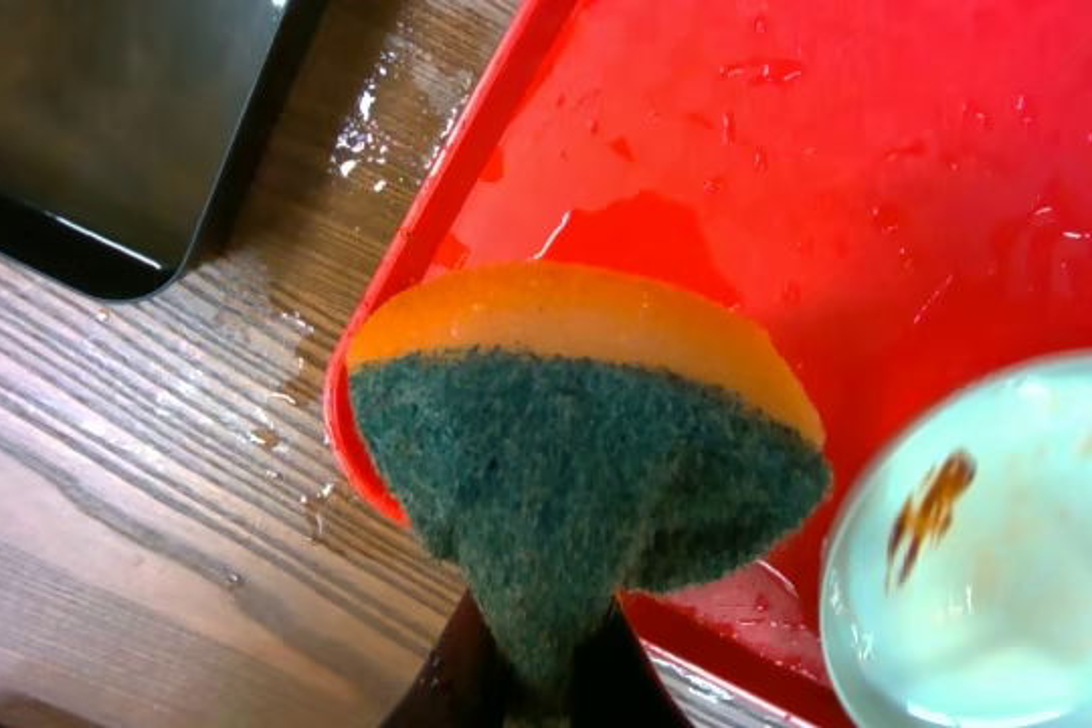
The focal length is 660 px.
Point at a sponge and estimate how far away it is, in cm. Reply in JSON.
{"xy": [589, 423], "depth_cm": 7.1}
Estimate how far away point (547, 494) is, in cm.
7.1
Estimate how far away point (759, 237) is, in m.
0.238
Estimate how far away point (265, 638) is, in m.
0.274
